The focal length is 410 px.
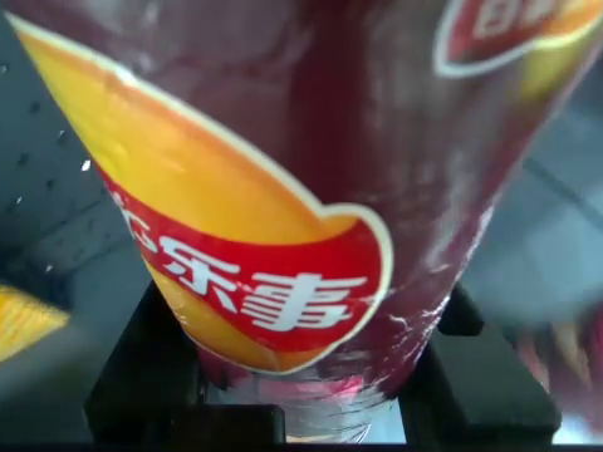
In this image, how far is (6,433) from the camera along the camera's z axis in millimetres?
239

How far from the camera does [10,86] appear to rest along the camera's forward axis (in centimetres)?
15.7

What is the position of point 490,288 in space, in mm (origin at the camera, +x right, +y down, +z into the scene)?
(120, 40, 272)

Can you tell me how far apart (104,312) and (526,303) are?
0.894ft

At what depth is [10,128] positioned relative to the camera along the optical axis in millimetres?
171

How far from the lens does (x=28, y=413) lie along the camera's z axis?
0.242m

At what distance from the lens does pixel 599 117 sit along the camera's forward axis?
1.108 ft

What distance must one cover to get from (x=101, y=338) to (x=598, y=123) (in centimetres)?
39.7

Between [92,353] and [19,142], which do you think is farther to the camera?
[92,353]

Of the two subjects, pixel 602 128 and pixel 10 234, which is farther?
pixel 602 128

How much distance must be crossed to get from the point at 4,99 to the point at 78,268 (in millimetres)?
146

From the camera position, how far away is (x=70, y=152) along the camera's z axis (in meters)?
0.202

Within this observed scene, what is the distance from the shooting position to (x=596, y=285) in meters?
0.273

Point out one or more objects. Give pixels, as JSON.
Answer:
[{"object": "chip can", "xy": [274, 215]}]

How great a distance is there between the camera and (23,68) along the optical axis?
0.512 feet

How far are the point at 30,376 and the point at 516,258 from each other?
0.327 metres

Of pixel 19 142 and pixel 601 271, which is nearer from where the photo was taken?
pixel 19 142

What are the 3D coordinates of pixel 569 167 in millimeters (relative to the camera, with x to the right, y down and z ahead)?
(193, -42, 316)
